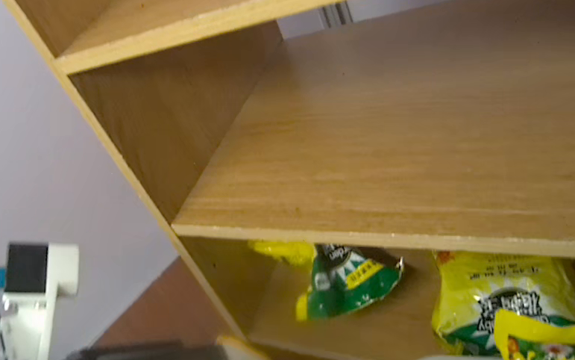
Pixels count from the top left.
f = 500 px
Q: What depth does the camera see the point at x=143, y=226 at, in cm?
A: 67.6
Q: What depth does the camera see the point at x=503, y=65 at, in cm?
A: 41.3
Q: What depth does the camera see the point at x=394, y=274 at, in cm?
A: 48.2
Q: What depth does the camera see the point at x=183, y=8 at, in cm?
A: 26.8
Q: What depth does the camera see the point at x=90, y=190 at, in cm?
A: 61.5
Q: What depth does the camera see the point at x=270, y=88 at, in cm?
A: 51.7
